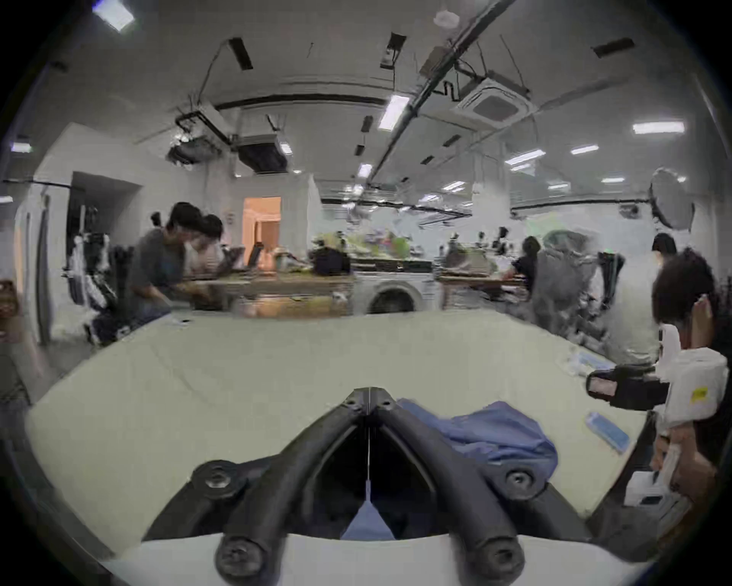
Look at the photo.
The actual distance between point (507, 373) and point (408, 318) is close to 23.7 inches.
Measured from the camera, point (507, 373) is 21.6 inches away.
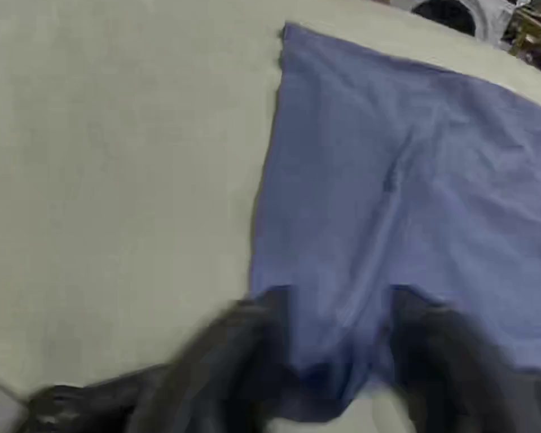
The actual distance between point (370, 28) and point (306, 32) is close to 9.4 inches.
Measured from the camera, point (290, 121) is 10.6 inches away.
